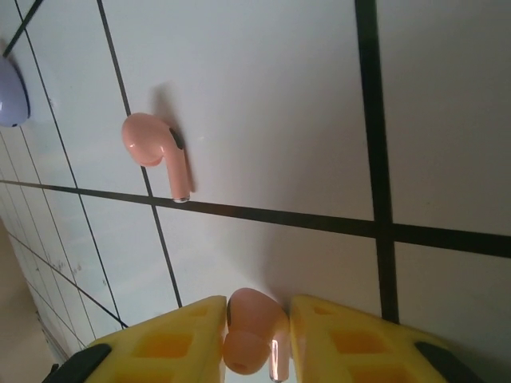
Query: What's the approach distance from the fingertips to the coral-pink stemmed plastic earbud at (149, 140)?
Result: ~0.031 m
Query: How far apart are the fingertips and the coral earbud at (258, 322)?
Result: ~0.006 m
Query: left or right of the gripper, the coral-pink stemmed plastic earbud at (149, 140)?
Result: left
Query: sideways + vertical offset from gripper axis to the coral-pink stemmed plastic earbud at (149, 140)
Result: left 0.036 m / up 0.043 m
